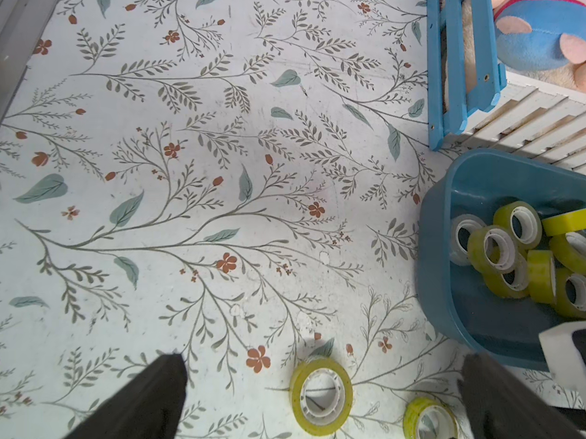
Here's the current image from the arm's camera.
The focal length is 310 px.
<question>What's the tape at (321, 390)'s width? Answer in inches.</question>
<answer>1.8 in</answer>
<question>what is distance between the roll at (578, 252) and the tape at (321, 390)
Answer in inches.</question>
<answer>11.7 in</answer>
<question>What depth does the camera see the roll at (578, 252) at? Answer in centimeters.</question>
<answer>32.8 cm</answer>
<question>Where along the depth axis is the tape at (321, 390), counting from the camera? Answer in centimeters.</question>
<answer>24.9 cm</answer>
